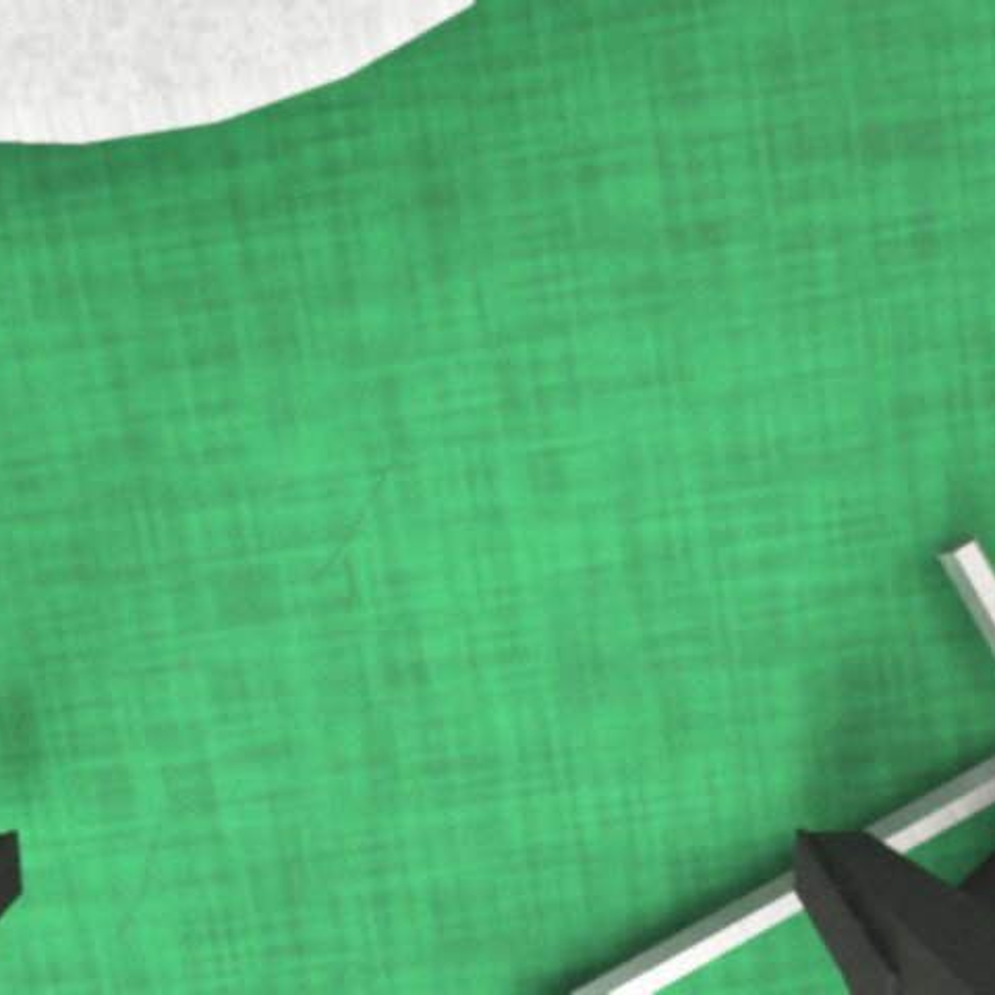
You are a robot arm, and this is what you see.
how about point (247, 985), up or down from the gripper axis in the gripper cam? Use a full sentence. In the gripper's camera frame, the direction toward point (247, 985) is down.
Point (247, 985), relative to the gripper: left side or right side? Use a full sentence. For alignment with point (247, 985), the direction of travel is left.
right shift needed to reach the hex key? yes
